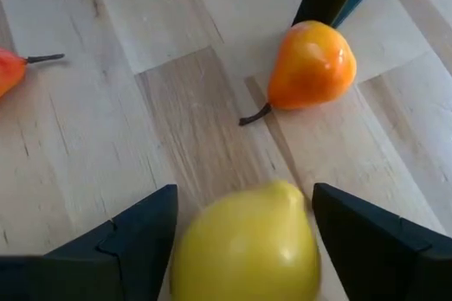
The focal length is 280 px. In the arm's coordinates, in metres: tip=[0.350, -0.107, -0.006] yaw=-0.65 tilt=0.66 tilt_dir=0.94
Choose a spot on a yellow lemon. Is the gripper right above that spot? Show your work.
Yellow lemon: at (246, 247)
Where the gripper would land: (251, 193)
Gap right in the picture ≈ -0.003 m
Gap up in the picture ≈ -0.019 m
Picture right, in the arm's axes = (cos(yaw), sin(yaw)) = (cos(-0.65), sin(-0.65)) = (0.796, -0.605)
Picture up, in the arm's axes = (-sin(yaw), cos(yaw)) = (0.605, 0.796)
Move = gap right · picture right + gap up · picture up = -0.003 · (0.796, -0.605) + (-0.019) · (0.605, 0.796) = (-0.014, -0.013) m
New position = tip + move = (0.350, -0.107) + (-0.014, -0.013) = (0.336, -0.120) m
Length of the move = √((-0.014)² + (-0.013)²) = 0.019 m
Lined up (within 0.02 m)? 0.019 < 0.02, so yes
